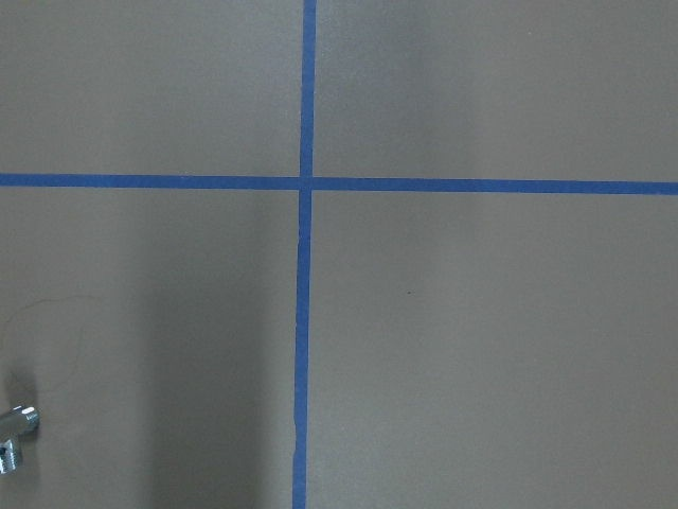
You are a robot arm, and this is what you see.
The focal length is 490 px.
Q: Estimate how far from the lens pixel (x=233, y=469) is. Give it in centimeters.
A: Around 36.8 centimeters.
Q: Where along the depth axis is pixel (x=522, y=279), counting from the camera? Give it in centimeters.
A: 37.8 centimeters, roughly.
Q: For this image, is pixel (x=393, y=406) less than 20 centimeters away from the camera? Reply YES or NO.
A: NO.
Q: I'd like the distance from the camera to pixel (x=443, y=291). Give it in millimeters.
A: Around 377 millimeters.
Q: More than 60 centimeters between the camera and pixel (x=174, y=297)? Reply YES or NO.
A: NO.
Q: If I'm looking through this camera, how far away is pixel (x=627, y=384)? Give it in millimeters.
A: 374 millimeters from the camera.
